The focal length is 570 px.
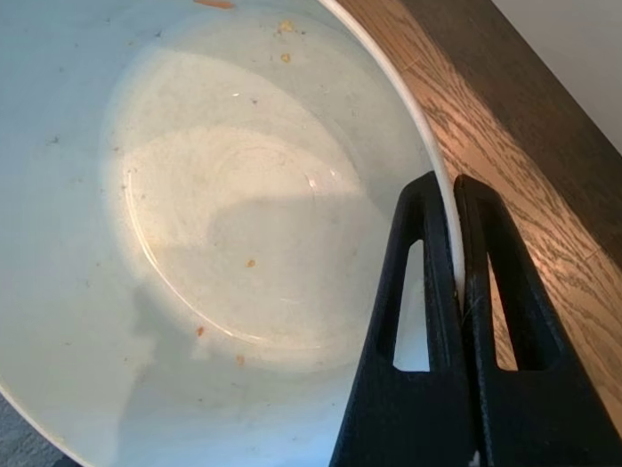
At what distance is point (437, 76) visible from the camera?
2.223 ft

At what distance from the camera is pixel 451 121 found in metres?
0.668

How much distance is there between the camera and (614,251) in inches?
24.53

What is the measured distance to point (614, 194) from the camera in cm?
62.7

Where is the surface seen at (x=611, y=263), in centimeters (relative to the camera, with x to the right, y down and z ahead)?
(34.8, 3.6, 62.3)

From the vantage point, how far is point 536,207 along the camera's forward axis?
0.641m

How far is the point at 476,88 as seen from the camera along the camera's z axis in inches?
26.27

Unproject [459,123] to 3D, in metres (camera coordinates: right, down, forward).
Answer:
(0.178, -0.132, 0.666)

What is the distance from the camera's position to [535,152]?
0.648m

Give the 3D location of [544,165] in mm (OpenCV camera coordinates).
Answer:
(275, -80, 645)

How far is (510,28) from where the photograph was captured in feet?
2.188

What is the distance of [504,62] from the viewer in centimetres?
66.5
